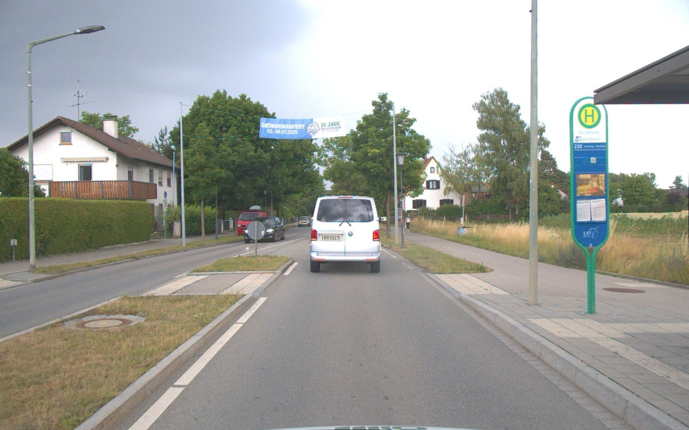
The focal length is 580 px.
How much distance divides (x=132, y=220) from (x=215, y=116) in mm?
26921

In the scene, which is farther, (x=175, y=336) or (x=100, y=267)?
(x=100, y=267)

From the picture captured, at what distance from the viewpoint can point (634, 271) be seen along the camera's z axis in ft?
48.5

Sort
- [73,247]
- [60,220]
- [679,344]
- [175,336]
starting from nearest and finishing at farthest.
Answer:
[679,344]
[175,336]
[60,220]
[73,247]

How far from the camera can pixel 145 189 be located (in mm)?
44340

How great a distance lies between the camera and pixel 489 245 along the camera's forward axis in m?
27.3

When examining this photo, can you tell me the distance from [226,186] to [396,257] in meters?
16.2

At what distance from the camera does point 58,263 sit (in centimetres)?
1972

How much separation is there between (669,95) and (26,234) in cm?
2023

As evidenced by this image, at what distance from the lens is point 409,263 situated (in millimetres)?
18520

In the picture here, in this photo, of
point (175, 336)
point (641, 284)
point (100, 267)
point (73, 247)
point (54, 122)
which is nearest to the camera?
point (175, 336)

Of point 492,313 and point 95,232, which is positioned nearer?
point 492,313

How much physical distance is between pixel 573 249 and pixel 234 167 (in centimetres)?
2486

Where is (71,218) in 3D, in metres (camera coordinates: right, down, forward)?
(-10.92, 0.25, 22.68)

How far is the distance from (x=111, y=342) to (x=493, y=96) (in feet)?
252

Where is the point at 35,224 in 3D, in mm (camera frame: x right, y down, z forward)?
(-11025, 420, 20306)

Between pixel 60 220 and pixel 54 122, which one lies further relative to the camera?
pixel 54 122

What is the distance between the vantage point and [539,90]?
917cm

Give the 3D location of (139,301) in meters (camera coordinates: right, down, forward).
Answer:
(-3.57, 1.45, 9.81)

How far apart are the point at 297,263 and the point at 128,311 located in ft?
30.9

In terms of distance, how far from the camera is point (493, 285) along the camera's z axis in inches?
486

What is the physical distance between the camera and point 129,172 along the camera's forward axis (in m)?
45.0

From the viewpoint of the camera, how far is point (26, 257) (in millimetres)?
20158
